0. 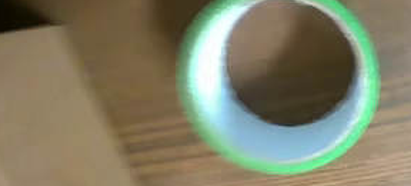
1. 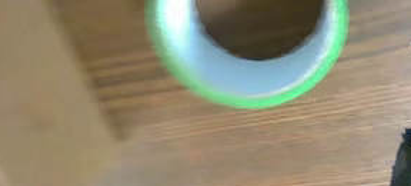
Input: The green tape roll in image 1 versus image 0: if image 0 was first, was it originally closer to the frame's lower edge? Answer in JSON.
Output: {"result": "yes"}
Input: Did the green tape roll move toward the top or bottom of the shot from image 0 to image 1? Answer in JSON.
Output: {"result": "top"}
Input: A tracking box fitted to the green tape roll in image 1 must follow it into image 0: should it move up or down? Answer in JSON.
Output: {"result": "down"}
